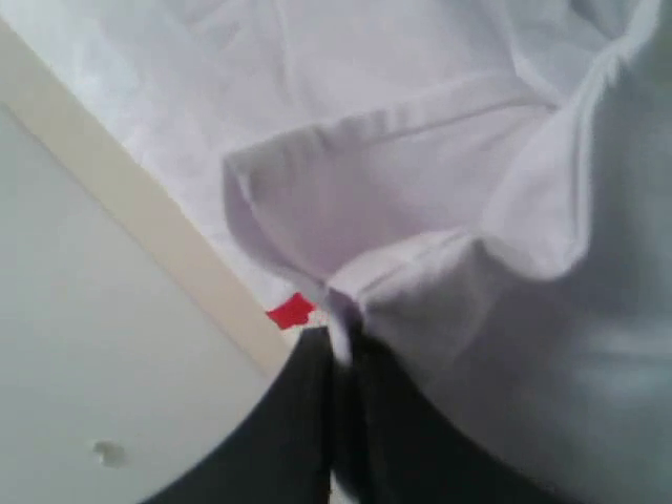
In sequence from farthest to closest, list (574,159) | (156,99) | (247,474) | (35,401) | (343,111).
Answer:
1. (35,401)
2. (156,99)
3. (343,111)
4. (574,159)
5. (247,474)

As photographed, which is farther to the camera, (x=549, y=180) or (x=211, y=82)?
(x=211, y=82)

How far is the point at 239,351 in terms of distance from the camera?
1.475 feet

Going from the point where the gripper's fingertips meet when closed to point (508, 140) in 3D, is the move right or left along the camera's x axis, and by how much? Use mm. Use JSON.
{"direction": "right", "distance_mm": 49}

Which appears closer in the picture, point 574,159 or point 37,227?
point 574,159

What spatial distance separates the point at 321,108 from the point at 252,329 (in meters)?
0.247

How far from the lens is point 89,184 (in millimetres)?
398

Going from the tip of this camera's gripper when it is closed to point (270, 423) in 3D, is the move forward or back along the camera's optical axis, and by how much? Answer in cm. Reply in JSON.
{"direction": "back", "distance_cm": 4.2}

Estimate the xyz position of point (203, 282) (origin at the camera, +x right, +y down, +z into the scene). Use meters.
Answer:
(-0.099, 0.041, 0.390)

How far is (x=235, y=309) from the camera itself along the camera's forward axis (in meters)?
0.385

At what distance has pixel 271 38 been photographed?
6.98 inches

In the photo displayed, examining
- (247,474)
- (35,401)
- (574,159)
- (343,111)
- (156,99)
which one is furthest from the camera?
(35,401)

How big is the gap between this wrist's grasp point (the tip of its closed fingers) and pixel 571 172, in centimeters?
7.5

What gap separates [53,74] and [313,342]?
0.279 metres

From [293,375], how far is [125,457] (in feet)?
1.156

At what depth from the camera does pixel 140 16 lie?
0.217 meters

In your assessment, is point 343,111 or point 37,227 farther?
point 37,227

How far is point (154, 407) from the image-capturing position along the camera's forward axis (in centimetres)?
40.2

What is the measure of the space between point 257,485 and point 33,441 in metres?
0.366

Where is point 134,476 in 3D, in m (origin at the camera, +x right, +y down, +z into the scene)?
(-0.145, 0.181, 0.382)

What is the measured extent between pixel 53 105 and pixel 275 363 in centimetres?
24.3

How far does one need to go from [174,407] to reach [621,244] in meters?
0.368

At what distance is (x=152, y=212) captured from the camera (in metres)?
0.354

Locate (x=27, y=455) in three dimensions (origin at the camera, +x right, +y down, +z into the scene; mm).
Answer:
(-203, 151, 346)

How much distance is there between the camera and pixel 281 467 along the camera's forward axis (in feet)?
0.215

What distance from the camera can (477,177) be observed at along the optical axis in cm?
15.9

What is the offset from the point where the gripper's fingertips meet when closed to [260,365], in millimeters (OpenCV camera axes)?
(-64, 86, 324)
